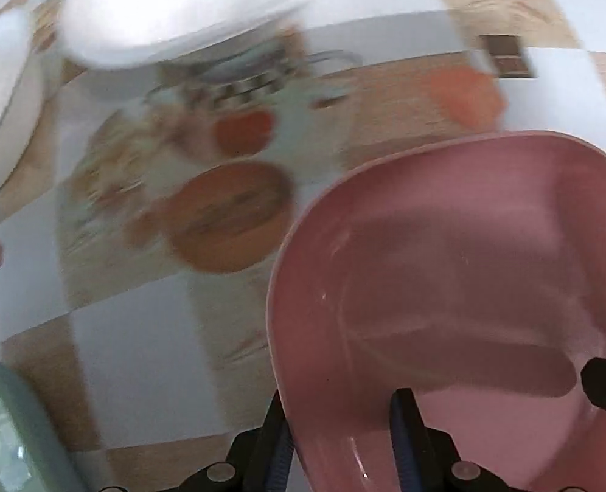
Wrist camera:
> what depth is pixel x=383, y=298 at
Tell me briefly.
Seen from the camera, pixel x=383, y=298 lies at a depth of 130 mm.
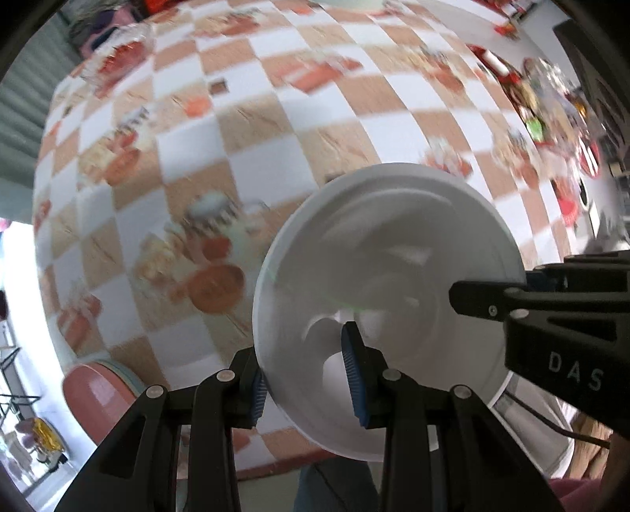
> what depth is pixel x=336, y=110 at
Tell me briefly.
Seen from the camera, pixel x=336, y=110 lies at a depth of 190 mm.
